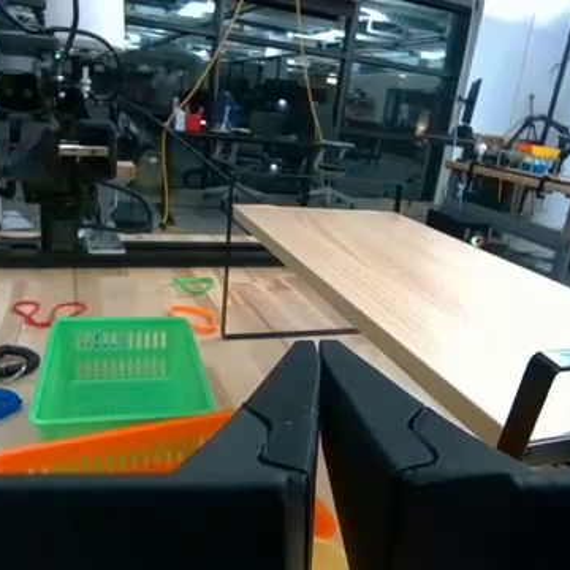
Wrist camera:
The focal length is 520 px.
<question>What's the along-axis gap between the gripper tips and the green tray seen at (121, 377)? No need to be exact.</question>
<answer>About 0.30 m.</answer>
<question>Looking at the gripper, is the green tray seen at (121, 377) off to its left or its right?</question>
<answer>Left, no doubt.</answer>
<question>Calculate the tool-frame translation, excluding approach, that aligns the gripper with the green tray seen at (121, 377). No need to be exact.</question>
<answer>Shift 0.15 m to the left and 0.18 m down.</answer>
